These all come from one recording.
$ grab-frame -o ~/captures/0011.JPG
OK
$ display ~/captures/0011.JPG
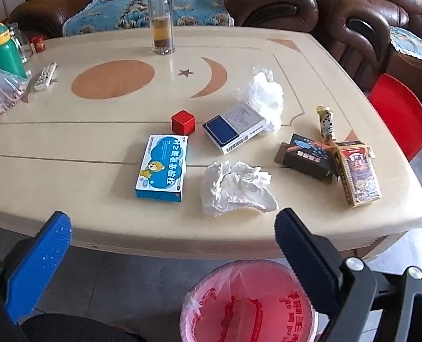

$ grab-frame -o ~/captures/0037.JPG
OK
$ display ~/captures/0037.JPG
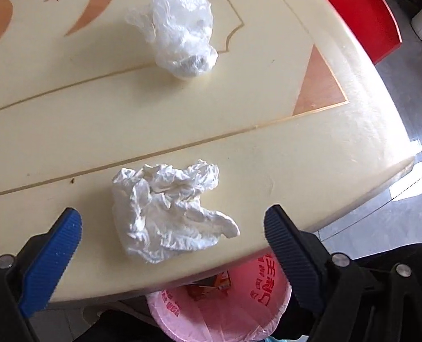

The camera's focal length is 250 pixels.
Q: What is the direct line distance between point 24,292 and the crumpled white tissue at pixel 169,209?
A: Roughly 14.0cm.
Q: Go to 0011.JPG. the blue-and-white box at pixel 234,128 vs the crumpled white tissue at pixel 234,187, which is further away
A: The blue-and-white box.
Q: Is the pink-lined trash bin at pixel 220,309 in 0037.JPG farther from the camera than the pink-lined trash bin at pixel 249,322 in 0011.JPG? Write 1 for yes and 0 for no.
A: 0
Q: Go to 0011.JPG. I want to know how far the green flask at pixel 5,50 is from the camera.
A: Roughly 42.2cm.
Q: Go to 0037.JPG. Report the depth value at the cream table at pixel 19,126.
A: Roughly 20.8cm.
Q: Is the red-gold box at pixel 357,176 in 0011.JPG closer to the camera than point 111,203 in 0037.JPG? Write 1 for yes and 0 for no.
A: 0
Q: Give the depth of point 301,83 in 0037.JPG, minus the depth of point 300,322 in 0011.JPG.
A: -14.4cm.
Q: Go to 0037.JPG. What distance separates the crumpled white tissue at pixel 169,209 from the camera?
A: Roughly 19.4cm.
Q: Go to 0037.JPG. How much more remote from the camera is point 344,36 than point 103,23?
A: Roughly 7.6cm.
